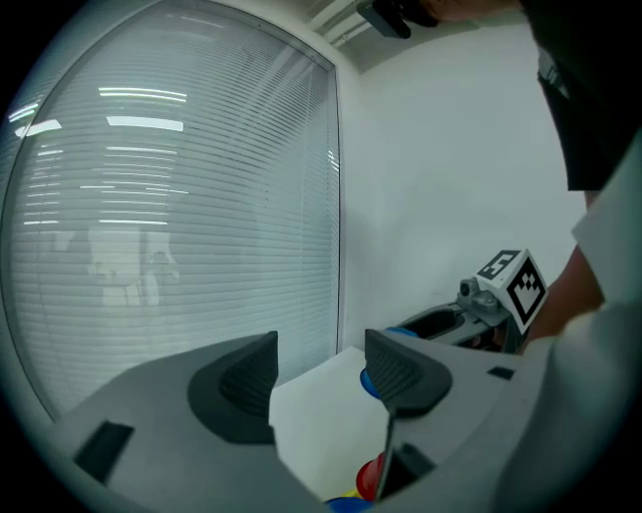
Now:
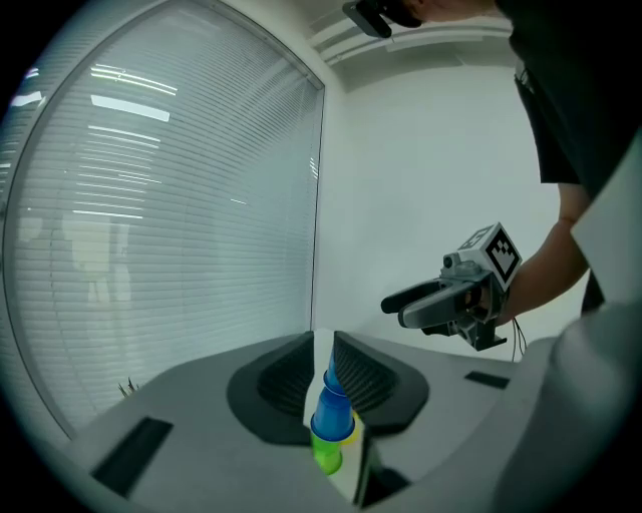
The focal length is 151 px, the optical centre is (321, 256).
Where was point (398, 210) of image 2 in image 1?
[447, 197]
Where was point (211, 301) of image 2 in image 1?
[202, 324]
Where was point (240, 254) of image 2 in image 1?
[239, 265]
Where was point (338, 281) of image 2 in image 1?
[372, 294]
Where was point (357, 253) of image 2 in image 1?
[396, 258]
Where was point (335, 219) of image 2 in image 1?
[364, 216]
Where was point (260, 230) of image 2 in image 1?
[266, 233]
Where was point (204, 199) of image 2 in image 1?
[189, 197]
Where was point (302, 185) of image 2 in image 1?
[320, 177]
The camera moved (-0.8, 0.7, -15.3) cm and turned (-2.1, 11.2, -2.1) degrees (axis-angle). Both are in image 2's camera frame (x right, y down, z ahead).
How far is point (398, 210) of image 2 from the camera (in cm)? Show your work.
Same point in image 1: (447, 197)
Lens distortion: too large to triangulate
Depth by eye ≈ 58.8 cm
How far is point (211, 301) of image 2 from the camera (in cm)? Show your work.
Same point in image 1: (202, 324)
Lens distortion: too large to triangulate
Depth by eye ≈ 38.2 cm
